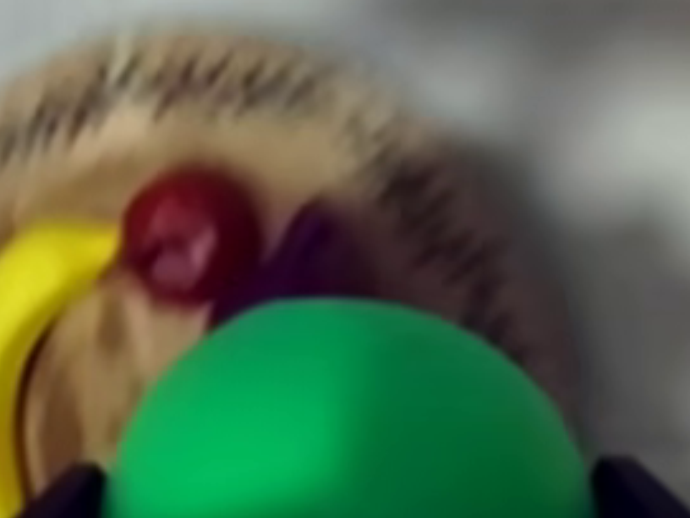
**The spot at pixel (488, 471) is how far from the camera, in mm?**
106

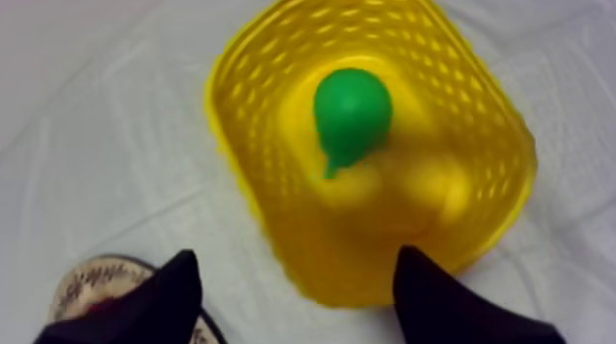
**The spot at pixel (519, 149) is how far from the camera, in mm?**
217

